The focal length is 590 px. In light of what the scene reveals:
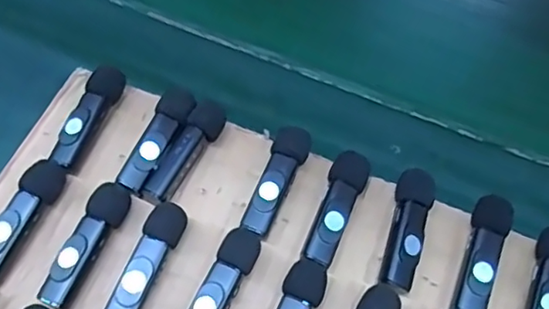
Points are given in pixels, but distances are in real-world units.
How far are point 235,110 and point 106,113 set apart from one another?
0.245ft

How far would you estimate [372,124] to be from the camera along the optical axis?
0.371 metres

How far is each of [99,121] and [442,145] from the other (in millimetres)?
207

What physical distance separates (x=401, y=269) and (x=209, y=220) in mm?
100

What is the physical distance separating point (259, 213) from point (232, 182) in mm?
30

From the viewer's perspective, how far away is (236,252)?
0.939ft

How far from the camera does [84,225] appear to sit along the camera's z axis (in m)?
0.287

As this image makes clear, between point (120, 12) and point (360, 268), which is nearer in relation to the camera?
point (360, 268)

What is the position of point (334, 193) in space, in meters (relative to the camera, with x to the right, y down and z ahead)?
(0.031, 0.020, 0.304)

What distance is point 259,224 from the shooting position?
297mm

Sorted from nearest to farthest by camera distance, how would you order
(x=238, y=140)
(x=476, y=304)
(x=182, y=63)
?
1. (x=476, y=304)
2. (x=238, y=140)
3. (x=182, y=63)

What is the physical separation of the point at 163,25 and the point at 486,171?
230mm

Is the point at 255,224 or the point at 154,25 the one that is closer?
the point at 255,224

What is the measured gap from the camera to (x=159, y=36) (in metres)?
0.393

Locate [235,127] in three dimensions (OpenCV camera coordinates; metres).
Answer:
(-0.022, -0.016, 0.334)

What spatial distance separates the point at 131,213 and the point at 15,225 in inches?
2.17

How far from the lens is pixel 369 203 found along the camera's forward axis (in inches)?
12.42

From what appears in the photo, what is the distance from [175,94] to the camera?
0.324 m

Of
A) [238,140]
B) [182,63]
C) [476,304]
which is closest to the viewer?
[476,304]

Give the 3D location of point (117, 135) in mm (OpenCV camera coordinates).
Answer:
(-87, -11, 328)

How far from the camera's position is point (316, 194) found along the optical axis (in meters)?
0.315

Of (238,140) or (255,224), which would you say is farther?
(238,140)

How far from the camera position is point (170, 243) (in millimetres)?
290
